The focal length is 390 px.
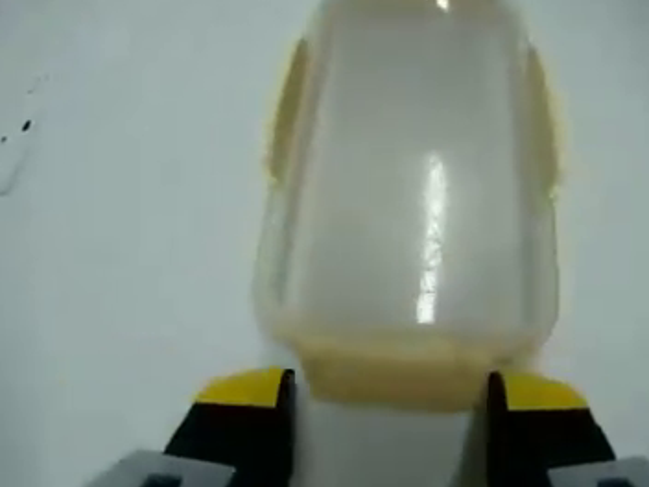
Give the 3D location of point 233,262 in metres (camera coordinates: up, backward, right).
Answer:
(-0.009, -0.162, -0.039)

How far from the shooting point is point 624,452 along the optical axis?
0.337 ft

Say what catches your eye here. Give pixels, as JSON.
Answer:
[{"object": "clear container", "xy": [413, 196]}]

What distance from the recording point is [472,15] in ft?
0.555

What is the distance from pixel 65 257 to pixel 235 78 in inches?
5.55

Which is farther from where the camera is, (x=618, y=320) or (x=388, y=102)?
(x=388, y=102)

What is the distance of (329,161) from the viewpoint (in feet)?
0.520

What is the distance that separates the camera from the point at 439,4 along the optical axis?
17.5 centimetres

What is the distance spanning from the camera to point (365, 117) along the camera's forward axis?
0.161 m

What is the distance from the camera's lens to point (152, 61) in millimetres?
218

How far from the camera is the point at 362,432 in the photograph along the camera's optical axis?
0.432 feet

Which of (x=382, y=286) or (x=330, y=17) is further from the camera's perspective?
(x=330, y=17)

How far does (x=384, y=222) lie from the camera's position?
0.146 meters

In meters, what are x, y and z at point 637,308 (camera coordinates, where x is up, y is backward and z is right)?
(-0.032, -0.117, 0.122)

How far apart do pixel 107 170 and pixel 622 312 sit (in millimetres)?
263

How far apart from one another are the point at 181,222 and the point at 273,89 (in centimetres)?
8.0

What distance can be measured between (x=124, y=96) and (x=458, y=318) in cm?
22.8

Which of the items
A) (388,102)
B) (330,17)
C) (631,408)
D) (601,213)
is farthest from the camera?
(330,17)
